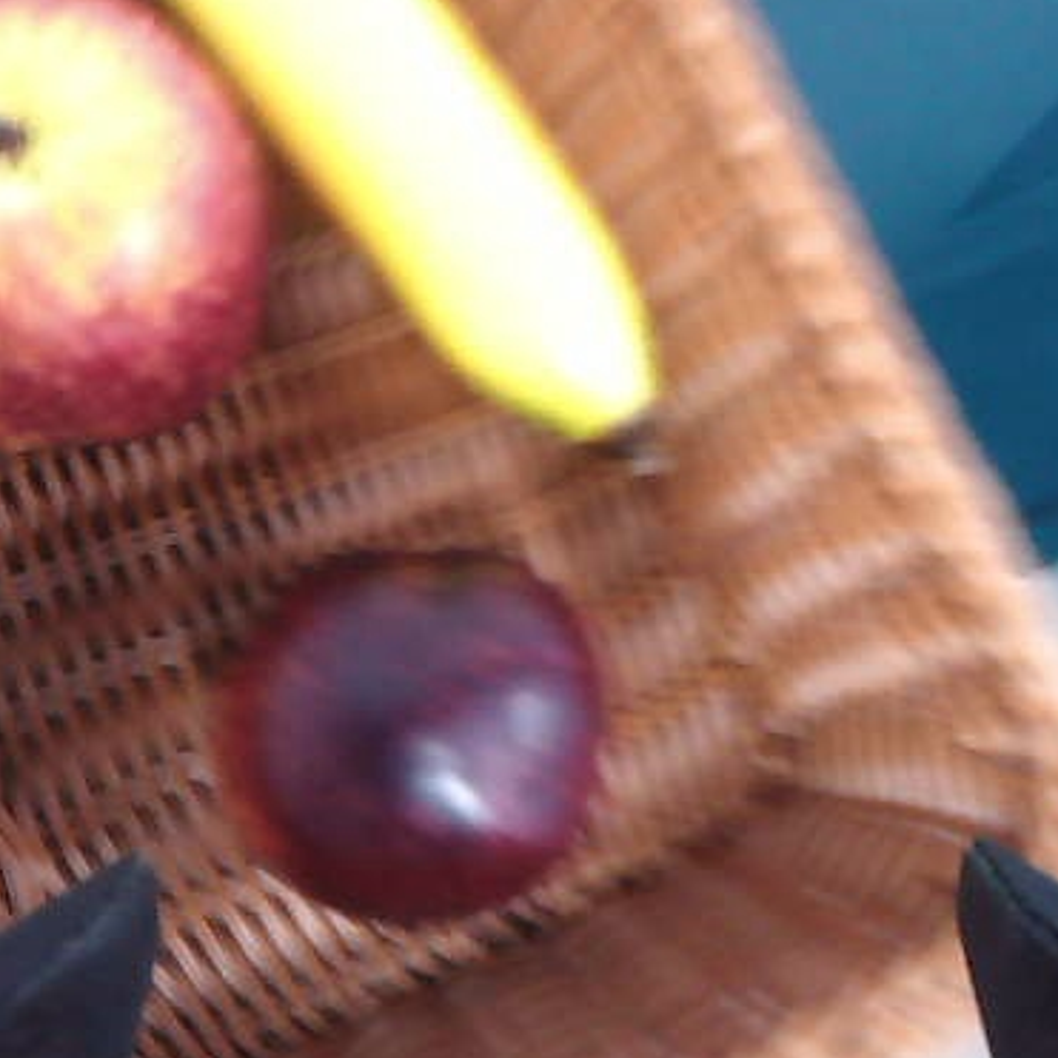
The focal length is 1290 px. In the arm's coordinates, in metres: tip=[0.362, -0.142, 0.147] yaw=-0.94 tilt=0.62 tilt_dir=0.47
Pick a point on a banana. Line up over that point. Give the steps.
Banana: at (386, 146)
Going straight down, the gripper lands at: (523, 895)
Offset right in the image ≈ -0.023 m
Offset up in the image ≈ 0.122 m
Image right, in the arm's axes = (cos(yaw), sin(yaw)) = (cos(-0.94), sin(-0.94)) = (0.590, -0.808)
Image up, in the arm's axes = (-sin(yaw), cos(yaw)) = (0.808, 0.590)
Move = offset right × image right + offset up × image up = -0.023 × (0.590, -0.808) + 0.122 × (0.808, 0.590) = (0.085, 0.091) m
Target = tip + move = (0.362, -0.142) + (0.085, 0.091) = (0.447, -0.051) m
Length of the move = √(0.085² + 0.091²) = 0.125 m
Lined up before the move (within 0.02 m)? 0.125 ≥ 0.02, so no
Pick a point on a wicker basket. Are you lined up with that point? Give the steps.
Wicker basket: at (828, 605)
Going straight down, the gripper lands at: (523, 895)
Offset right in the image ≈ 0.057 m
Offset up in the image ≈ 0.050 m
Image right, in the arm's axes = (cos(yaw), sin(yaw)) = (cos(-0.94), sin(-0.94)) = (0.590, -0.808)
Image up, in the arm's axes = (-sin(yaw), cos(yaw)) = (0.808, 0.590)
Move = offset right × image right + offset up × image up = 0.057 × (0.590, -0.808) + 0.050 × (0.808, 0.590) = (0.074, -0.017) m
Target = tip + move = (0.362, -0.142) + (0.074, -0.017) = (0.436, -0.159) m
Length of the move = √(0.074² + (-0.017)²) = 0.076 m
Lined up (within 0.02 m)? 0.076 ≥ 0.02, so no
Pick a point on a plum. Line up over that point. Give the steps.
Plum: at (414, 728)
Going straight down, the gripper lands at: (523, 895)
Offset right in the image ≈ -0.015 m
Offset up in the image ≈ 0.022 m
Image right, in the arm's axes = (cos(yaw), sin(yaw)) = (cos(-0.94), sin(-0.94)) = (0.590, -0.808)
Image up, in the arm's axes = (-sin(yaw), cos(yaw)) = (0.808, 0.590)
Move = offset right × image right + offset up × image up = -0.015 × (0.590, -0.808) + 0.022 × (0.808, 0.590) = (0.009, 0.025) m
Target = tip + move = (0.362, -0.142) + (0.009, 0.025) = (0.371, -0.117) m
Length of the move = √(0.009² + 0.025²) = 0.027 m
Lined up before the move (within 0.02 m)? 0.027 ≥ 0.02, so no
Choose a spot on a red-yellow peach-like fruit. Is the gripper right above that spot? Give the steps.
Red-yellow peach-like fruit: at (24, 206)
Going straight down, the gripper lands at: (523, 895)
Offset right in the image ≈ -0.069 m
Offset up in the image ≈ 0.092 m
Image right, in the arm's axes = (cos(yaw), sin(yaw)) = (cos(-0.94), sin(-0.94)) = (0.590, -0.808)
Image up, in the arm's axes = (-sin(yaw), cos(yaw)) = (0.808, 0.590)
Move = offset right × image right + offset up × image up = -0.069 × (0.590, -0.808) + 0.092 × (0.808, 0.590) = (0.034, 0.110) m
Target = tip + move = (0.362, -0.142) + (0.034, 0.110) = (0.396, -0.032) m
Length of the move = √(0.034² + 0.110²) = 0.115 m
Lined up (within 0.02 m)? 0.115 ≥ 0.02, so no
